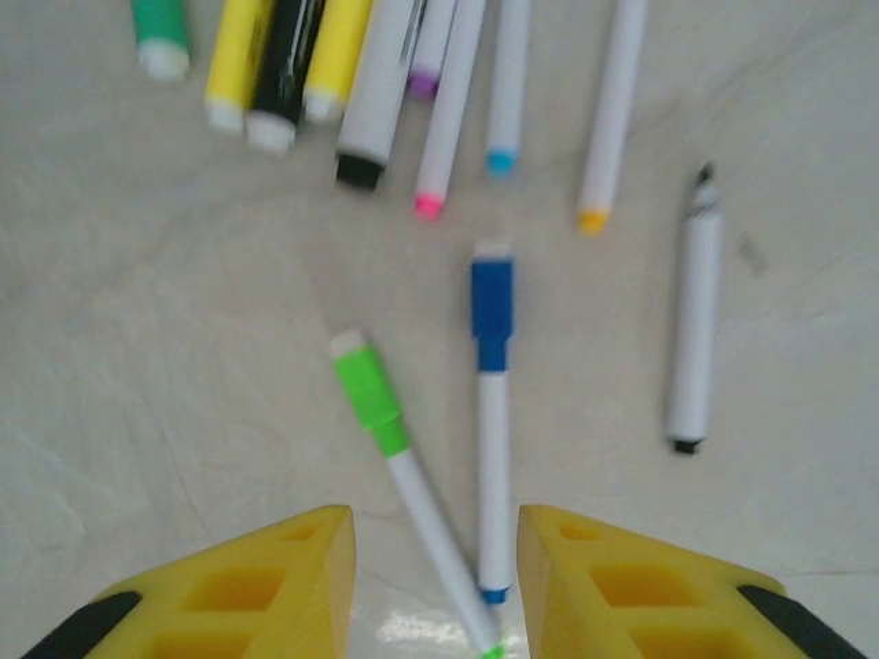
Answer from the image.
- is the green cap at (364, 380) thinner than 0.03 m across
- Yes.
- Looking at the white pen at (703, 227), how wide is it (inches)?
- 0.4 in.
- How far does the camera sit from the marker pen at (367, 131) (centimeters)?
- 16.2 cm.
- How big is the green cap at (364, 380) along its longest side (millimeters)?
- 42 mm.
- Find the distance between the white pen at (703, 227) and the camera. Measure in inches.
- 6.6 in.
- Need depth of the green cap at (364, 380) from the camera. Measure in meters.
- 0.168 m.
